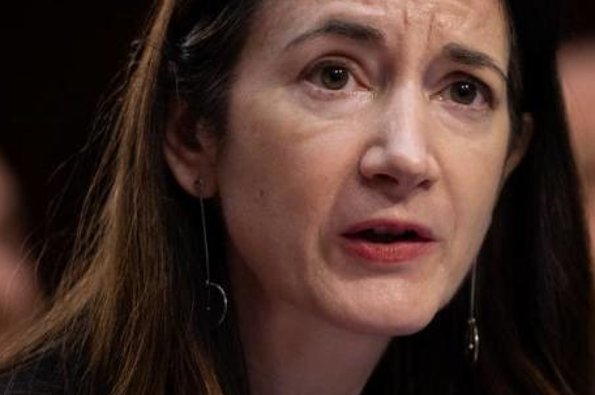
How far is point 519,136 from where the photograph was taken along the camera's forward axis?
541 cm

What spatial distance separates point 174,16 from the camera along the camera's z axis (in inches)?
200

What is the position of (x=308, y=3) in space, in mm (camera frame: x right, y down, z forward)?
(13, -233, 4889)

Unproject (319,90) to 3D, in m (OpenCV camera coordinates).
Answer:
(0.03, -0.13, 4.82)

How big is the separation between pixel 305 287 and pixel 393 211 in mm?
154

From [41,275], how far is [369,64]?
178 centimetres

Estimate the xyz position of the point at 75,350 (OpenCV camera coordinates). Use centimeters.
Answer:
(-27, 19, 497)

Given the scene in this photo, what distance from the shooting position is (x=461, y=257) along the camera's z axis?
498 cm

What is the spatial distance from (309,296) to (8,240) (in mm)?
3470

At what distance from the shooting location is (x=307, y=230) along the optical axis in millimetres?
4789

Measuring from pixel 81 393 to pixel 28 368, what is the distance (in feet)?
0.39

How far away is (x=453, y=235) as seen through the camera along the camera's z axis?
4.93 metres

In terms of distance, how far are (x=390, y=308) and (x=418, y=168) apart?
0.18m

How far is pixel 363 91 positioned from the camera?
4.84m

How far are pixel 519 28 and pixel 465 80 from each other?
0.31 metres

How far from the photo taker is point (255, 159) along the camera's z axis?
4856 millimetres

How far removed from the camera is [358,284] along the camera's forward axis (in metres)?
4.82

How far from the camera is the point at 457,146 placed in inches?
194
